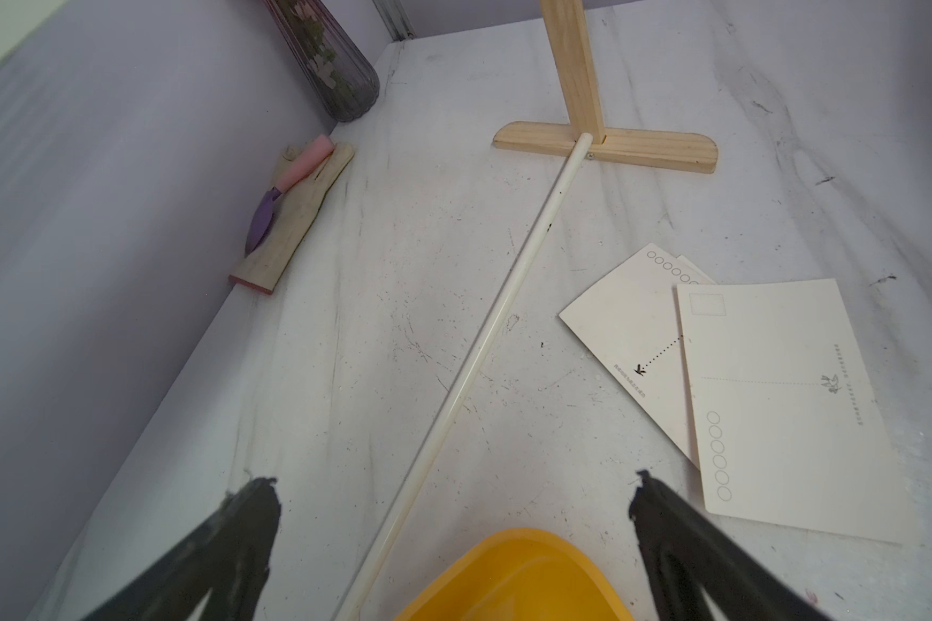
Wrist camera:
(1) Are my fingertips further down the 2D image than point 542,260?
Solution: Yes.
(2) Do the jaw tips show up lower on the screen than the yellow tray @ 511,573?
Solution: No.
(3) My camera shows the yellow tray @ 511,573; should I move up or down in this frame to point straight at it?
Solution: Down.
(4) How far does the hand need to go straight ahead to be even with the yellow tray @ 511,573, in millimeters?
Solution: 72mm.
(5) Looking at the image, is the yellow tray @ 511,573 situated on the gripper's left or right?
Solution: Right.
